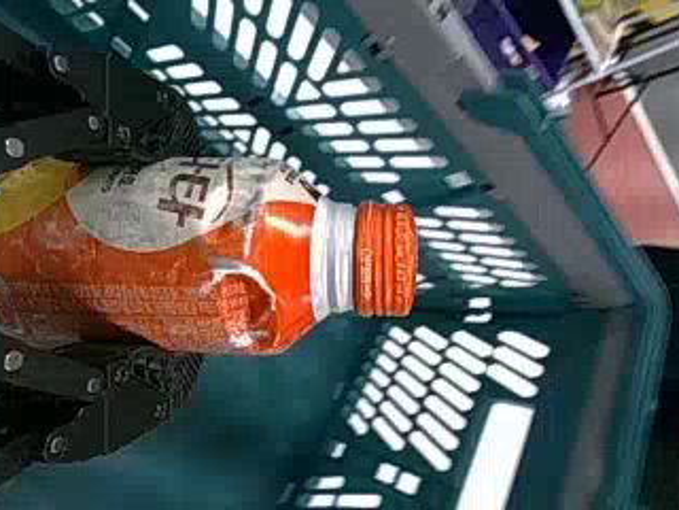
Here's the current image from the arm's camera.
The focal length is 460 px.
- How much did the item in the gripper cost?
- I can't tell its price from the photo.
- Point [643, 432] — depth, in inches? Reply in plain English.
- Somewhere near 9 in.
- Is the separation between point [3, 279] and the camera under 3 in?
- No
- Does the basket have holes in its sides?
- Yes, its sides have many slot-shaped holes.
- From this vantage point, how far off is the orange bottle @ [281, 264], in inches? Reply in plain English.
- Approximately 5 in.
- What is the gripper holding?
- An orange plastic bottle
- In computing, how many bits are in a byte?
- Eight bits
